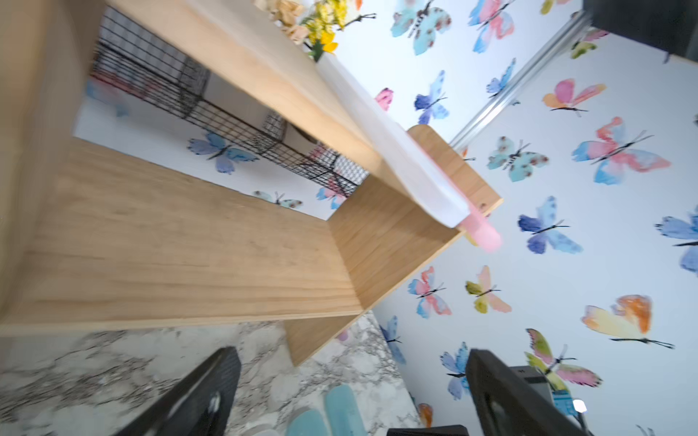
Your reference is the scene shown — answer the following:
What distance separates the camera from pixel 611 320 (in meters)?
0.514

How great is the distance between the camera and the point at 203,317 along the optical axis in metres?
0.237

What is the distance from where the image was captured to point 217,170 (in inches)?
21.77

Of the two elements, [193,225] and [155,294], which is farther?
[193,225]

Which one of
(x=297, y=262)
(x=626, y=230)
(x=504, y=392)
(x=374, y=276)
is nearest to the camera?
(x=504, y=392)

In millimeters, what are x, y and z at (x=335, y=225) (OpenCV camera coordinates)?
(-35, 6, 509)

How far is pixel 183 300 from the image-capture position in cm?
23.4

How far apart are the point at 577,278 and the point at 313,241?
0.606m

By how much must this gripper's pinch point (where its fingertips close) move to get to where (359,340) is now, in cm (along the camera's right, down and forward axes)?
(2.0, 26.2, 59.6)

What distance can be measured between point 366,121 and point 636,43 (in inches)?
31.68

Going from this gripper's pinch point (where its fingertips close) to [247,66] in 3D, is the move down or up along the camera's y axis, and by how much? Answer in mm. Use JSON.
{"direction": "up", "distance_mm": 115}

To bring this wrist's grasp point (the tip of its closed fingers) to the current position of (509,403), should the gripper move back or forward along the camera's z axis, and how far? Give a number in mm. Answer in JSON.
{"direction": "back", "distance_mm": 25}

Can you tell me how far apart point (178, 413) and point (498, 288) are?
29.64 inches

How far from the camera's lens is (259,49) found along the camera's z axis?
4.73 inches

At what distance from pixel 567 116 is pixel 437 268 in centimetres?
50.7

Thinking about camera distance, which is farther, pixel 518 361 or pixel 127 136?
pixel 518 361

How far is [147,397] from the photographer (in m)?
0.333

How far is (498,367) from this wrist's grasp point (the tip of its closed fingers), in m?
0.050

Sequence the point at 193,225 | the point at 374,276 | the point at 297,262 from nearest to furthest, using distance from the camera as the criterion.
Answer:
the point at 193,225
the point at 297,262
the point at 374,276

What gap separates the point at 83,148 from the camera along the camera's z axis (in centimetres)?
25.7

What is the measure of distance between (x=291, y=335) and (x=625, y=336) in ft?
2.258

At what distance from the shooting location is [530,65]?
69.0 cm

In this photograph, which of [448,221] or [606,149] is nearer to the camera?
[448,221]

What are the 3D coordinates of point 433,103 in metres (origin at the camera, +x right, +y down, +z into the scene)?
(0.228, -0.312, 0.686)

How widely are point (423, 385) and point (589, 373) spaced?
401 mm

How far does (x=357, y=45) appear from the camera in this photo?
51.3 cm

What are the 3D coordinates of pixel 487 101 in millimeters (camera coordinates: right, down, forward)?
(412, -345, 747)
